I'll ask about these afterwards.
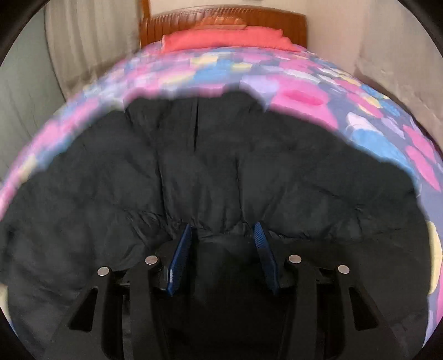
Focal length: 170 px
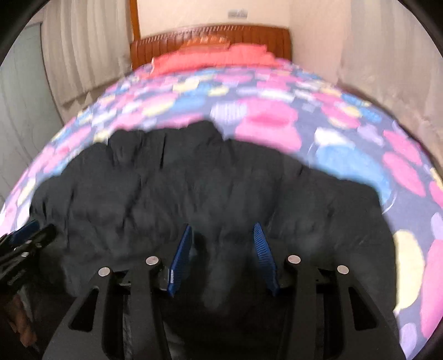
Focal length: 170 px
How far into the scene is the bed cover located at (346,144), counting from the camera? 25 centimeters
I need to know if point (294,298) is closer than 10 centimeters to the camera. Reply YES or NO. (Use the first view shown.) YES
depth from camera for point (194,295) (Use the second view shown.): 11 centimeters
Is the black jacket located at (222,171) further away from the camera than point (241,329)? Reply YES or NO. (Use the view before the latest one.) YES
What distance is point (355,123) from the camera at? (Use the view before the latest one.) 22 centimeters
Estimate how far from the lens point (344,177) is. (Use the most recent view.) 20 centimeters
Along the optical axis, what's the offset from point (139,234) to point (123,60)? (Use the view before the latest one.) 74 centimeters
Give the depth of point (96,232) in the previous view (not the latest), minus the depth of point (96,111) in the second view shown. -46 centimeters
